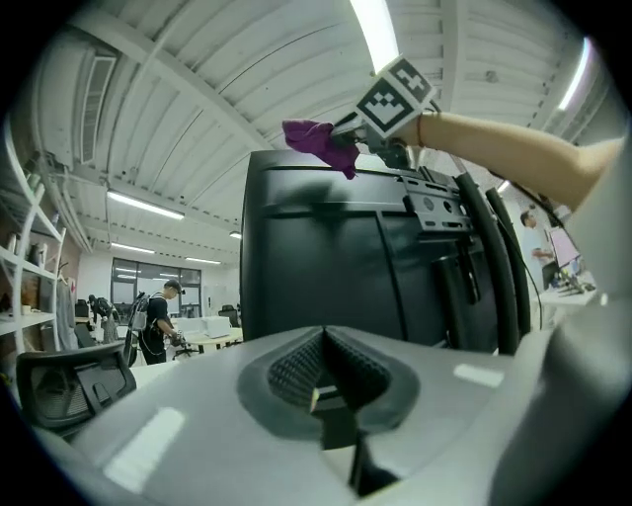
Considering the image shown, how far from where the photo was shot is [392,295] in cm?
26.2

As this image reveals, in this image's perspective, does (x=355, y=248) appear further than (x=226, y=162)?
No

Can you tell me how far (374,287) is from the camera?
10.35 inches

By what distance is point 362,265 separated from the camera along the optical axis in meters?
0.27

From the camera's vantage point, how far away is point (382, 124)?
14.1 centimetres

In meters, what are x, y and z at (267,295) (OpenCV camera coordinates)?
(-0.086, 0.073, 0.235)

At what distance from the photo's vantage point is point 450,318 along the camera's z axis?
25.5 cm

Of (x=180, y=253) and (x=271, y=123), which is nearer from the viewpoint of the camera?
(x=271, y=123)

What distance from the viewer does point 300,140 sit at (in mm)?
253

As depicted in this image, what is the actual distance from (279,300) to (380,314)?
7.08 inches

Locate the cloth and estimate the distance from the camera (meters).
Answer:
(317, 142), 0.252 meters

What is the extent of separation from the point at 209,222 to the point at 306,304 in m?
3.20

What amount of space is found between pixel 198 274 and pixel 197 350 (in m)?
2.84

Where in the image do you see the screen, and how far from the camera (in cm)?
(345, 257), 27.3 cm

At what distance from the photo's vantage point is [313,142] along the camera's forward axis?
0.831ft

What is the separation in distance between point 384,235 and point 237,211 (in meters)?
3.08

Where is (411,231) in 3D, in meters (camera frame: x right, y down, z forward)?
(0.220, -0.048, 0.321)

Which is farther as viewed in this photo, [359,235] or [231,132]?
[231,132]

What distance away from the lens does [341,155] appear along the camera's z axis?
0.28 meters
